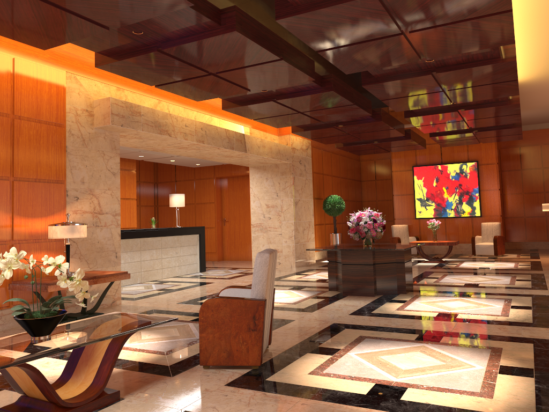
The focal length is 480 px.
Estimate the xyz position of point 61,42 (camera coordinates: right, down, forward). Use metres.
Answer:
(-2.37, -1.61, 5.29)

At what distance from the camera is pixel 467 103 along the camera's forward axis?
923 cm

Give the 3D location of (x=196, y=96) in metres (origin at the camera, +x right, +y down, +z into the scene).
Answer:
(-1.26, -1.47, 7.70)

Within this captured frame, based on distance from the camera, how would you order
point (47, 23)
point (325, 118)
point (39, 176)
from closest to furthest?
point (47, 23) → point (39, 176) → point (325, 118)

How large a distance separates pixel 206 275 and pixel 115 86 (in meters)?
5.20

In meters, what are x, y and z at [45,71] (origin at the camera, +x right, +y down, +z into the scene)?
(-3.14, -1.59, 6.53)

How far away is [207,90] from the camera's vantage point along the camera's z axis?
7382 millimetres

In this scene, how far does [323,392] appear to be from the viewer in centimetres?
337

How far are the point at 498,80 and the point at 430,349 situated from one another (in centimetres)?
482

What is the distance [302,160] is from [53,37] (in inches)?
339

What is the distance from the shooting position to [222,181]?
51.0 feet

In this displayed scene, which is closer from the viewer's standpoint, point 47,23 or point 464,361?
point 464,361

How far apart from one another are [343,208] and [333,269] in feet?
20.5

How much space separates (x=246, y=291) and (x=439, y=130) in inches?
336

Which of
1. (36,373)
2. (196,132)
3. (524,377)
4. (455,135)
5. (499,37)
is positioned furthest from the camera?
(455,135)

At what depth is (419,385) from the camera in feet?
11.3

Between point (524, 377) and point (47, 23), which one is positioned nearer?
point (524, 377)

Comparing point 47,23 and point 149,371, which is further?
point 47,23

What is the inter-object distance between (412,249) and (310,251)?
11.8ft

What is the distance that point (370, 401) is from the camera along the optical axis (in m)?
3.17

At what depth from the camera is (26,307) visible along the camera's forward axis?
20.1ft

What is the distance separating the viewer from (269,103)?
8357mm

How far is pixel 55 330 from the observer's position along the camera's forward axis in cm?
341
